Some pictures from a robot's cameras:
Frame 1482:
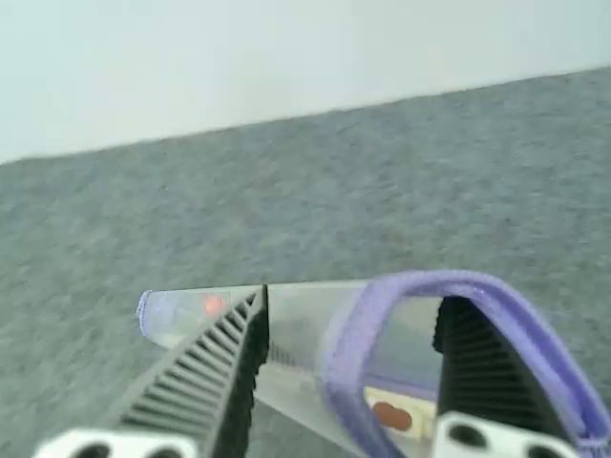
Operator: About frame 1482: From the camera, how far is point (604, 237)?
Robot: 39.8 cm
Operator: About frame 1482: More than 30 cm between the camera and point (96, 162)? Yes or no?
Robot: yes
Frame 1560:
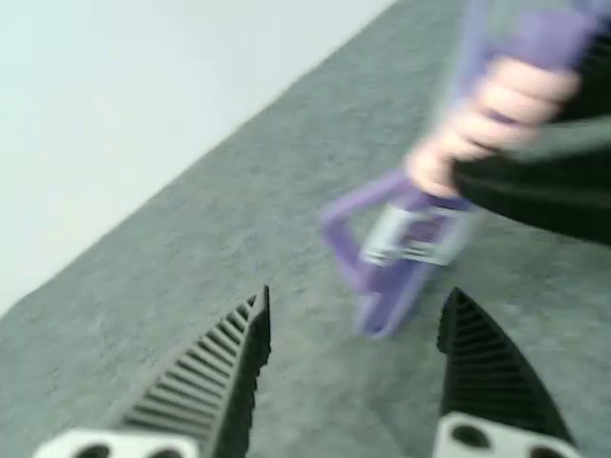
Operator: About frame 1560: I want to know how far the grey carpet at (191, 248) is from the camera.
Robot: 43.6 cm
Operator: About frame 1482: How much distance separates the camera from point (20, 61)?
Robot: 36.3 cm
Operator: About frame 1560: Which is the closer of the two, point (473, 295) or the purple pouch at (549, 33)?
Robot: the purple pouch at (549, 33)
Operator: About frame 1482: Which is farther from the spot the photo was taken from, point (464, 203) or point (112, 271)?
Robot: point (464, 203)
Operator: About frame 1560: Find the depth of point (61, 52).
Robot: 41.0 cm
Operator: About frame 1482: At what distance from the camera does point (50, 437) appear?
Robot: 27.1 cm
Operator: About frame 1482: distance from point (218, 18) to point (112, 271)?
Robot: 24.2 cm
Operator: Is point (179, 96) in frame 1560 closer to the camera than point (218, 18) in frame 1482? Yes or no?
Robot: no
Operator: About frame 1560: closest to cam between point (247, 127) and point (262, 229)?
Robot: point (262, 229)
